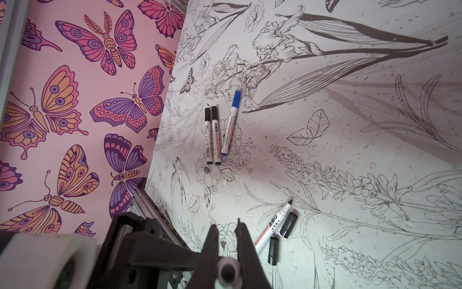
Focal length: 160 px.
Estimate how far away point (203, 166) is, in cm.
41.3
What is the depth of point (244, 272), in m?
0.062
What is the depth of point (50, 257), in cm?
6.5
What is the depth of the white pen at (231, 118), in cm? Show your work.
Real span ≈ 13.6 cm
Edge pixels: (223, 155), (238, 91)
Span in the image = √((238 - 223)² + (155 - 91)²) = 66 px
Depth = focal length × real span / span in the image = 160 × 13.6 / 66 = 33.0 cm
